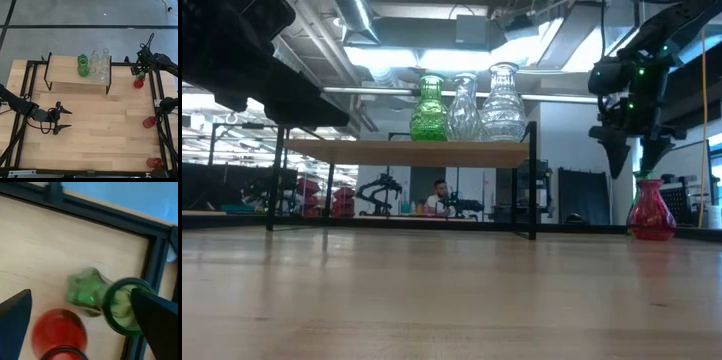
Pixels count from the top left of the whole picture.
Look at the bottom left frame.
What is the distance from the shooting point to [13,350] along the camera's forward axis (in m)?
0.074

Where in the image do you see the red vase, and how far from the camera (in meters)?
(59,329), 0.160 meters

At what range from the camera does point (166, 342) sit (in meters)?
0.081

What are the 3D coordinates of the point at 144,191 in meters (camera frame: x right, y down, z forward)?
(0.079, -0.117, 0.246)

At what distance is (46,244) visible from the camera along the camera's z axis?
21.7cm

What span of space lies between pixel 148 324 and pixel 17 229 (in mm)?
194

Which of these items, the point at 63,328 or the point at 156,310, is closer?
the point at 156,310

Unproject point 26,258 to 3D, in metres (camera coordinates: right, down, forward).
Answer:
(-0.086, -0.017, 0.210)

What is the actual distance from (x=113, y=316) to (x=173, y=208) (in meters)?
0.217

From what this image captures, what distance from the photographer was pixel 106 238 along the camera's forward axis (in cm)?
23.6

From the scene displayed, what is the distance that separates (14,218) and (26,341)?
0.169 meters

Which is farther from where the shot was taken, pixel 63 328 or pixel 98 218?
pixel 98 218

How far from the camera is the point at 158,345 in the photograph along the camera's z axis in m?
0.087

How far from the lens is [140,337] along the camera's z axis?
9.04 inches

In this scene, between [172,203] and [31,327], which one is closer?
[31,327]

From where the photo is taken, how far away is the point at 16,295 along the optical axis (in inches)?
3.50

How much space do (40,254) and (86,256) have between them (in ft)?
0.211

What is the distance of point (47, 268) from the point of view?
21.6 centimetres
